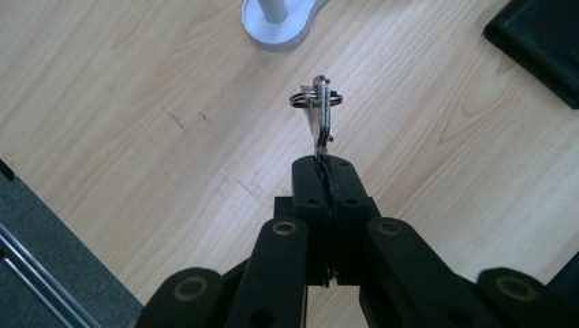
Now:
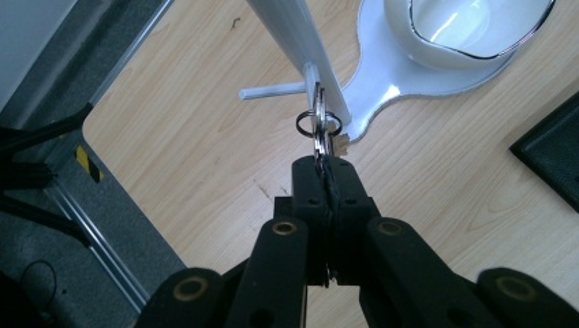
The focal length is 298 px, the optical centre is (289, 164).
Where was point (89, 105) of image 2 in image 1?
out of view
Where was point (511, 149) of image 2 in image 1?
[485, 33]
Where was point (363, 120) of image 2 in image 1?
[300, 10]
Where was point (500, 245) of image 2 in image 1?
[480, 156]
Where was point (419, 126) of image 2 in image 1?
[372, 16]
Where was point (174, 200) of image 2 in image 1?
[54, 146]
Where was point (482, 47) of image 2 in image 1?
out of view
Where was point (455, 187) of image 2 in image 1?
[421, 89]
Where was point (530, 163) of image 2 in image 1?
[510, 44]
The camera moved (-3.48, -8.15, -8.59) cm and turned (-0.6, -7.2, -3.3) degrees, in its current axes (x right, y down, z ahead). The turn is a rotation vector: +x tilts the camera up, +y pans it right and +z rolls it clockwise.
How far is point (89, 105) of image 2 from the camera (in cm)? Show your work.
Same point in image 1: out of view, so can't triangulate
Estimated depth ≈ 121.2 cm
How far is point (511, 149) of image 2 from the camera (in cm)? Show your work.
Same point in image 1: (485, 33)
Lens distortion: small
With the camera's turn undone = (485, 33) rotated by (0.6, 7.2, 3.3) degrees = (553, 30)
Disparity in y = 30 − 149 = -119 px
Pixels from centre = 30 − 164 = -134 px
Depth = (focal length × move down − pixels from centre × move ahead) ÷ disparity = (298 × (-8.15) − (-134) × (-8.59)) ÷ (-119) = (-2428.7 − 1151.06) ÷ (-119) = -3579.76 ÷ (-119) = 30.1 cm
